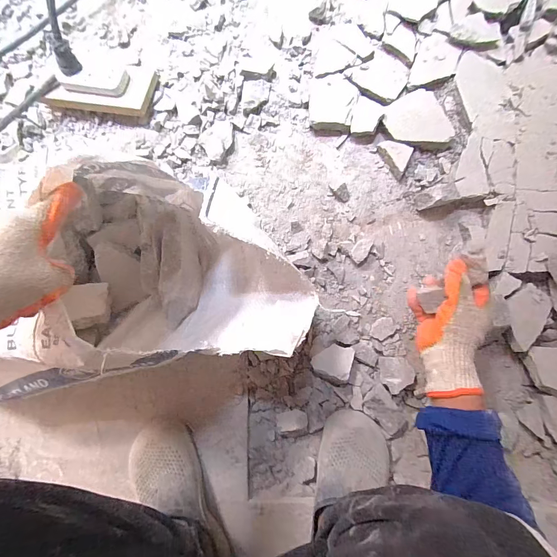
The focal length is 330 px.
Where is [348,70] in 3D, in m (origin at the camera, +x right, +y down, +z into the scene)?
(0.133, -0.391, 0.616)

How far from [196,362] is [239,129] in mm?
445

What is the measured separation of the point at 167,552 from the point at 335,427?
0.279m

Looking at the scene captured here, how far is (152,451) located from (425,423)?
15.89 inches

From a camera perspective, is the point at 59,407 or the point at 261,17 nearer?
the point at 59,407

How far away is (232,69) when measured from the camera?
25.39 inches

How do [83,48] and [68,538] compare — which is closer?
[68,538]

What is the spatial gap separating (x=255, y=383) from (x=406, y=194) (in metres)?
0.438

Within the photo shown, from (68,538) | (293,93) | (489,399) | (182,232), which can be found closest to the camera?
(68,538)

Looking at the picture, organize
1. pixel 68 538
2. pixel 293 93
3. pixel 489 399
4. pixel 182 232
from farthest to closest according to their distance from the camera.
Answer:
pixel 293 93
pixel 489 399
pixel 182 232
pixel 68 538

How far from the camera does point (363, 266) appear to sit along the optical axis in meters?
0.599

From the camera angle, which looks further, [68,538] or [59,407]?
[59,407]

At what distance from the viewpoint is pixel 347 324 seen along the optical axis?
0.580 meters

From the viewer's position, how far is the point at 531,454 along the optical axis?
0.557 m

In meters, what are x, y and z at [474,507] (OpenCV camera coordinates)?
(0.123, 0.144, 0.205)

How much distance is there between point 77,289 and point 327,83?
1.833ft

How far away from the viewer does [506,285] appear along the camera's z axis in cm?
55.5

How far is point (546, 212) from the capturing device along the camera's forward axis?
1.857ft

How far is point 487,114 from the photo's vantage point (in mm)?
594

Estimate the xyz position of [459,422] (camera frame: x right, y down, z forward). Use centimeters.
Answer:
(19.9, 15.9, 36.0)

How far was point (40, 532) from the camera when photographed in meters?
0.285

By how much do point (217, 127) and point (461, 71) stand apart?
46.6 cm

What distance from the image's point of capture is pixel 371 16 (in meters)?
0.623
